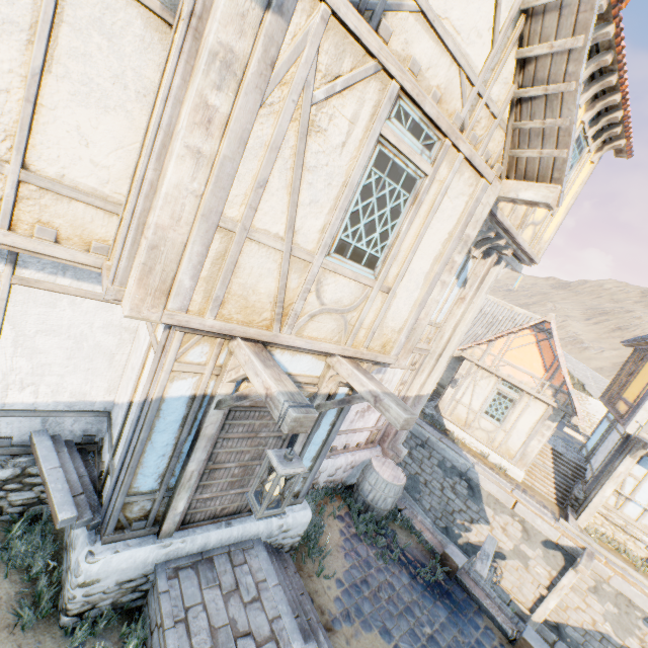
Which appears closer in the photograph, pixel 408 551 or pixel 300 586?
pixel 300 586

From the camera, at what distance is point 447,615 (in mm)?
6094

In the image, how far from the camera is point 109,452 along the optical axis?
13.9 feet

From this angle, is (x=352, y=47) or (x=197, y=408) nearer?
(x=352, y=47)

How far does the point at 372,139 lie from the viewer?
3.21 metres

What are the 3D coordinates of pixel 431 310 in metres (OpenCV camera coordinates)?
(1.68, -0.21, 5.04)

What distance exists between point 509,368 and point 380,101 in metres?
13.1

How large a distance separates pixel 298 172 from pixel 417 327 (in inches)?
120

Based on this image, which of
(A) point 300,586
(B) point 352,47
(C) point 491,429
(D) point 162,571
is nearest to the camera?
(B) point 352,47

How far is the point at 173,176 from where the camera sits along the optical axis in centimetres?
250

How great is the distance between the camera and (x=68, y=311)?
4.02 metres

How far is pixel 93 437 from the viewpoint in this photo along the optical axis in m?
4.83

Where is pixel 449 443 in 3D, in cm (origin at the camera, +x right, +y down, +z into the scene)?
(506, 485, 1310)

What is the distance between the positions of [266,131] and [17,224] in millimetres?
2481

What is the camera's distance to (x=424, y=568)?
6695mm

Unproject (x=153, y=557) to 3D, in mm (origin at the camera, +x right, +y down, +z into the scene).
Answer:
(-2135, 2921, 4055)

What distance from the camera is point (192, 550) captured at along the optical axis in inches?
172

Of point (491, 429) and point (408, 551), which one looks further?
point (491, 429)

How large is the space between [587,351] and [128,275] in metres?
95.4

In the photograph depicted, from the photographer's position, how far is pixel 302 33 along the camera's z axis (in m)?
2.52

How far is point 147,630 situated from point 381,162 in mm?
6102

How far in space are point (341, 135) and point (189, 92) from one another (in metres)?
1.34

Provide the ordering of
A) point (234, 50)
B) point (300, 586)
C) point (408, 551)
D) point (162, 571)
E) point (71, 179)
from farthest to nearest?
point (408, 551)
point (300, 586)
point (162, 571)
point (71, 179)
point (234, 50)
